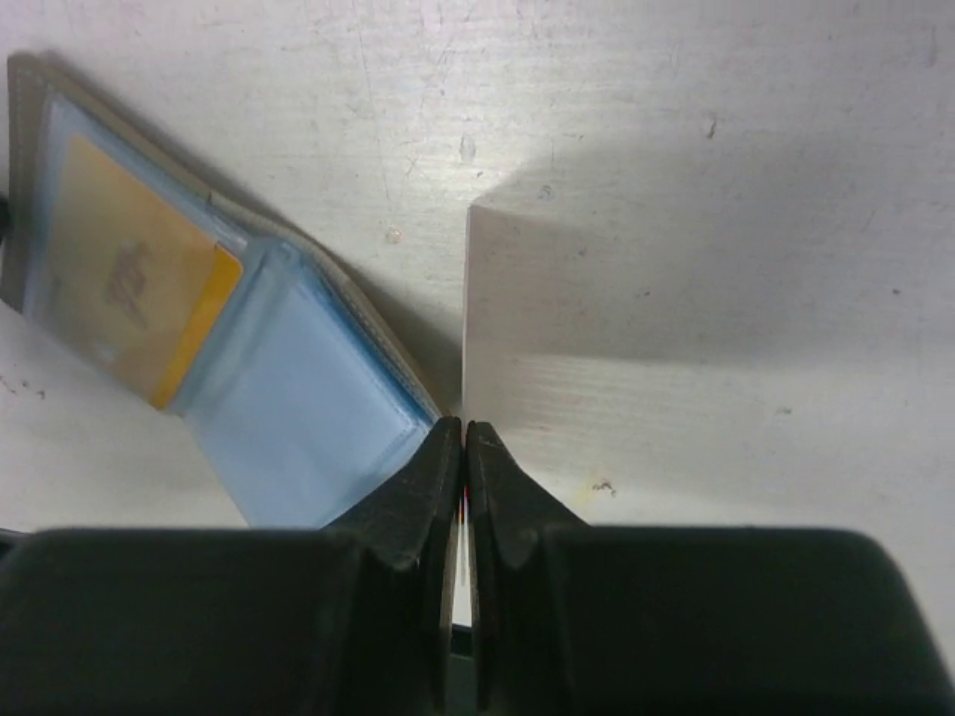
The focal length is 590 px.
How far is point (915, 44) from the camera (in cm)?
10.7
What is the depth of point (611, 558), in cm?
3.2
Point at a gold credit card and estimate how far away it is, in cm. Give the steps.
Position in the image: (141, 282)
Endpoints: (51, 224), (207, 332)
Size in the image = √((207 − 51)² + (332 − 224)²) = 190 px
Actual size ≈ 5.6 cm
Depth = focal length × actual size ÷ size in the image = 590 × 5.6 ÷ 190 = 17.4 cm
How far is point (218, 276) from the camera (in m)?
0.168
